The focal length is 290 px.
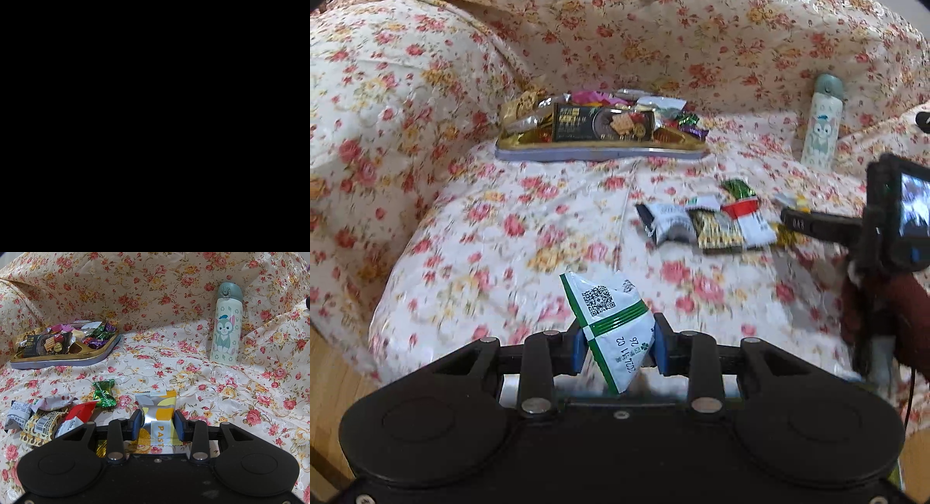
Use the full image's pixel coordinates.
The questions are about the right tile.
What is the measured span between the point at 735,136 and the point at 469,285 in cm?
51.2

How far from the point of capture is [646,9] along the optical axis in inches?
13.14

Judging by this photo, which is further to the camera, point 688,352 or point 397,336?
point 397,336

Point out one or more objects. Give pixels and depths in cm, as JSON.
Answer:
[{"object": "white-green packet", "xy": [610, 324], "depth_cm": 12.7}, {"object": "sofa cover", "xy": [496, 249], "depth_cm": 26.3}, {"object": "snack tray", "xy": [599, 154], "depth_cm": 36.8}]

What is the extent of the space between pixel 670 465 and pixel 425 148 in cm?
40.4

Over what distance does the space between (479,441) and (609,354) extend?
8.1 centimetres

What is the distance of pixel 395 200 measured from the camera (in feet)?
0.849

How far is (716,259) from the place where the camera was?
27.3 centimetres

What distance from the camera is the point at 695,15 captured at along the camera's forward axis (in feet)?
1.101

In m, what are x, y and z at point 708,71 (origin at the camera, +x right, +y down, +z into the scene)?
(0.156, -0.327, 0.433)

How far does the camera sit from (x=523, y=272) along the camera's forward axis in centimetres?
24.7

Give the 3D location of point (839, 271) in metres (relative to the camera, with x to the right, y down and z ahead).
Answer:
(0.252, 0.021, 0.267)

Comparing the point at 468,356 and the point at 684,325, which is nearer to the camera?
the point at 468,356

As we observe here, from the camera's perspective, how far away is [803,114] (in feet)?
1.496

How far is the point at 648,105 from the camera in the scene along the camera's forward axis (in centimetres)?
43.6

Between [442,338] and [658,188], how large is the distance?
0.287m

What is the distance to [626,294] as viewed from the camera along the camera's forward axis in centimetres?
13.6

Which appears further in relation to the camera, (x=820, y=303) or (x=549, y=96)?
(x=549, y=96)
